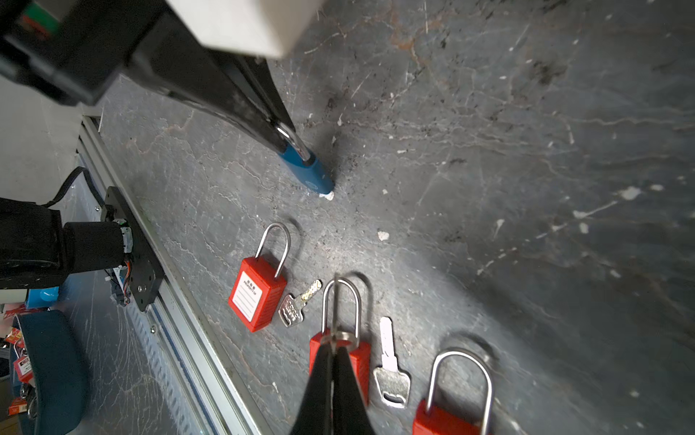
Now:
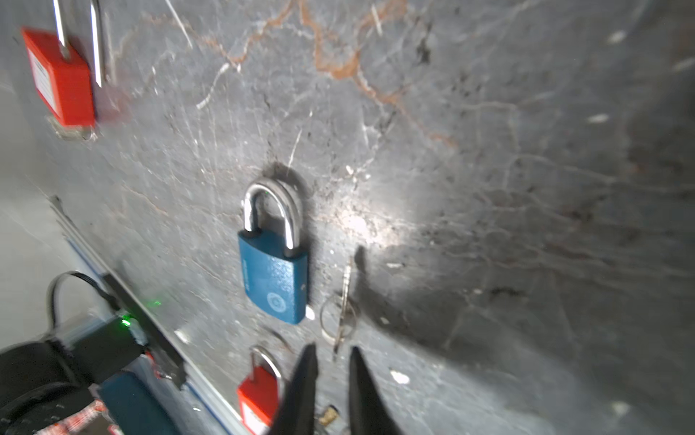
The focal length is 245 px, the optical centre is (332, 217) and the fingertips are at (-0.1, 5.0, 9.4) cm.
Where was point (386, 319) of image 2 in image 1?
[386, 190]
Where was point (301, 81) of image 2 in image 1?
[380, 47]
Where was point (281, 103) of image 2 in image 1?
[364, 57]
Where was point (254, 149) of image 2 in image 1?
[335, 81]
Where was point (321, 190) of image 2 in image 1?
[371, 106]
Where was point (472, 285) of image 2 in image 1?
[442, 159]
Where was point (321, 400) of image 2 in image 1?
[311, 278]
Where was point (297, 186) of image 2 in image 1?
[356, 104]
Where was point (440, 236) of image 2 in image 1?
[431, 131]
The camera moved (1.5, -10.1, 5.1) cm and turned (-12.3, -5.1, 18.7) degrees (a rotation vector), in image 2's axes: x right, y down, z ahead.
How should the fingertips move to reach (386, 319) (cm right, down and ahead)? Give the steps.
Match in image 1: (386, 190)
Lens distortion: small
Corrected for the turn = (386, 190) rotated by (12.3, 5.1, -18.7) degrees = (391, 113)
Disparity in y = 113 - 319 = -206 px
Pixels from centre = 113 - 217 = -104 px
Depth = (focal length · move down - pixels from centre · move ahead) / disparity = (245 · (-10.1) - (-104) · 5.1) / (-206) = (-2474.5 - (-530.4)) / (-206) = -1944.1 / (-206) = 9.4 cm
Right of the camera ≈ 2.1 cm
Down from the camera ≈ 3.7 cm
From the fingertips = (right, down, depth) - fingertips = (2.1, 3.7, 9.4) - (-0.1, 5.0, 9.4) = (2.2, -1.3, 0.0) cm
Would closing now pinch that exact spot? maybe
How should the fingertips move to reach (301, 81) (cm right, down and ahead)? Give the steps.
Match in image 1: (380, 47)
Lens distortion: small, but non-square pixels can throw off triangulation
Depth ≈ 8.4 cm
Right of the camera ≈ -1.1 cm
Down from the camera ≈ -4.4 cm
From the fingertips = (right, down, depth) - fingertips = (-1.1, -4.4, 8.4) - (-0.1, 5.0, 9.4) = (-1.0, -9.4, -1.0) cm
Would closing now pinch that exact spot? no
